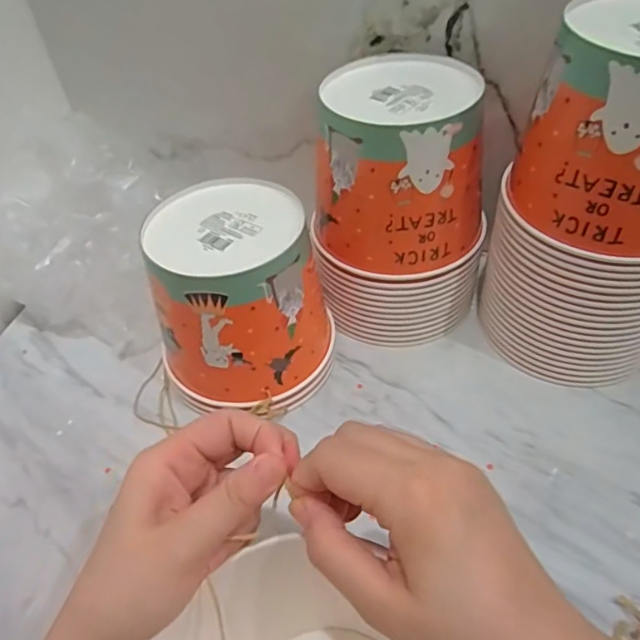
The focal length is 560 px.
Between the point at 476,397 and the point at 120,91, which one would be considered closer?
the point at 476,397

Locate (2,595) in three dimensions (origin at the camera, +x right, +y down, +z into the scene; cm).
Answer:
(-23.1, 20.0, 40.5)

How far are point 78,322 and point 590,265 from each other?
1.577ft

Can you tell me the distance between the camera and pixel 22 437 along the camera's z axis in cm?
50.0

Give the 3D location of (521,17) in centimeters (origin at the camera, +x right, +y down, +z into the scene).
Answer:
(16.7, -25.2, 46.3)

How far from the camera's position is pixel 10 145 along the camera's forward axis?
0.565 metres

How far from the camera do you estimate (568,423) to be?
0.472 m

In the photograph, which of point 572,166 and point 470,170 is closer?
point 572,166

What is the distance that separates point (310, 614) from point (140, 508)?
6.91 inches

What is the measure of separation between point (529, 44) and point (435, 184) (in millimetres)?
162

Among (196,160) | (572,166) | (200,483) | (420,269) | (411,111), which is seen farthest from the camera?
(196,160)

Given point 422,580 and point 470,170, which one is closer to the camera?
point 422,580

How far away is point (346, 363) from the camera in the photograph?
1.749 feet

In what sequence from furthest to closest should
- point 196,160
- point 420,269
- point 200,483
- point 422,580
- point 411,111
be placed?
point 196,160 → point 420,269 → point 411,111 → point 200,483 → point 422,580

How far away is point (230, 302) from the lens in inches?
16.25

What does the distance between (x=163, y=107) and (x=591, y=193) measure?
46.0 centimetres

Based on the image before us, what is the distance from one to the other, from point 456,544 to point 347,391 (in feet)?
0.989

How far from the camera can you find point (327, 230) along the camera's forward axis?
1.637 feet

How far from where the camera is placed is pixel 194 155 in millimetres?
641

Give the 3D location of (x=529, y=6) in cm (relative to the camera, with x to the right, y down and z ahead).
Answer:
(17.1, -25.6, 45.5)

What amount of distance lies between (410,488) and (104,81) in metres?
0.573

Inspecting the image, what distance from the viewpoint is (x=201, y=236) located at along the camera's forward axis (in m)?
0.446

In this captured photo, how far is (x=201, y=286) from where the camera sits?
0.408m
